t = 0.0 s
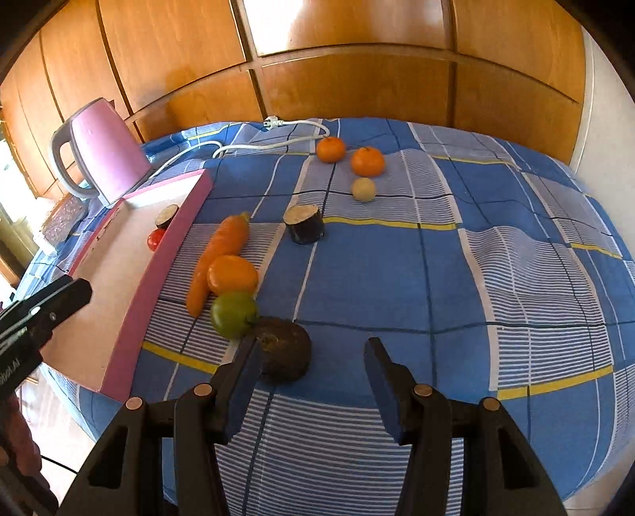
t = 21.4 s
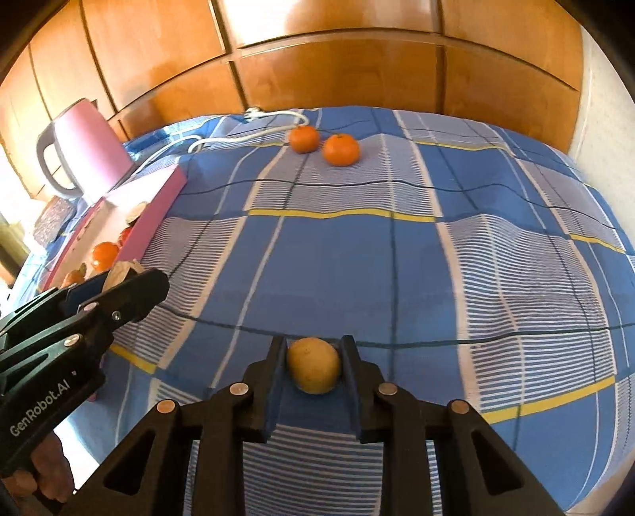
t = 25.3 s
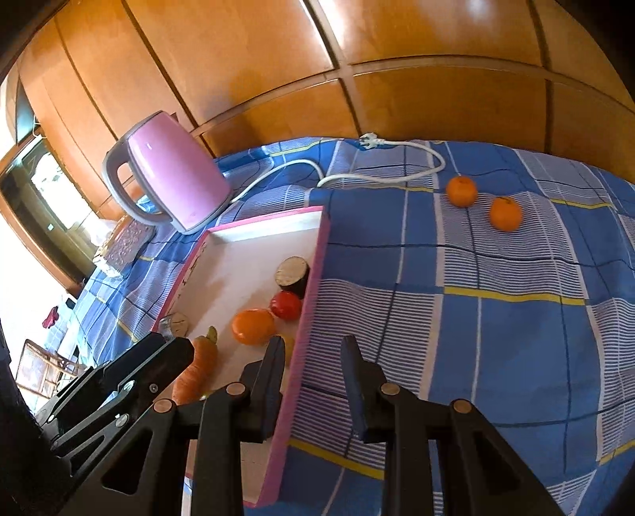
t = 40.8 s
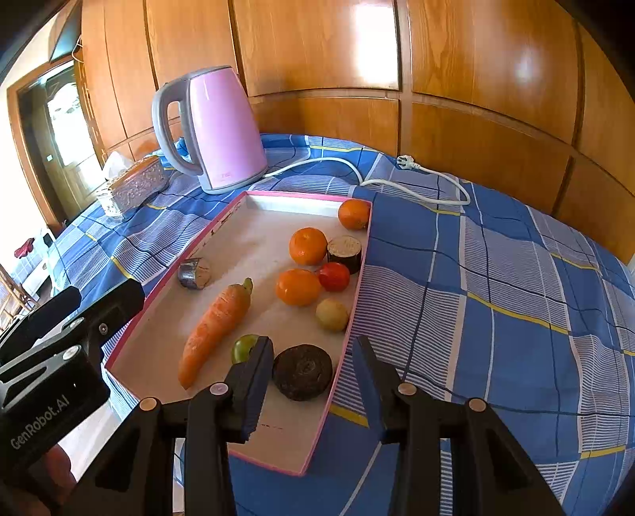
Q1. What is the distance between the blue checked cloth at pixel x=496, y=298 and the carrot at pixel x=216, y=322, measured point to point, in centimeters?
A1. Estimated: 28.2 centimeters.

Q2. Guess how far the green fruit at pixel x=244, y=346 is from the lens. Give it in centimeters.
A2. The camera is 16.6 centimeters from the green fruit at pixel x=244, y=346.

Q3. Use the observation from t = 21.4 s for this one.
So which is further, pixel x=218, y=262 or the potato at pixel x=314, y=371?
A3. Pixel x=218, y=262 is the farther one.

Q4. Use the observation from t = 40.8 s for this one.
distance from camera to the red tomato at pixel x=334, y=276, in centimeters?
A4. Roughly 22.1 centimeters from the viewpoint.

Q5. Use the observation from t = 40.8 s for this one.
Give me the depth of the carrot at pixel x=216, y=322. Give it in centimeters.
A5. It's about 18.6 centimeters away.

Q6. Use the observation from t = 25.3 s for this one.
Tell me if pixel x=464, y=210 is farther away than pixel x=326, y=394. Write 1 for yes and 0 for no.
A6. 1

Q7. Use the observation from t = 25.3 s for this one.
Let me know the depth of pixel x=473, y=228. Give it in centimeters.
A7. About 21.8 centimeters.

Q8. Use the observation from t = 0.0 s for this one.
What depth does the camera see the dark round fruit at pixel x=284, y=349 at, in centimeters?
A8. About 12.9 centimeters from the camera.

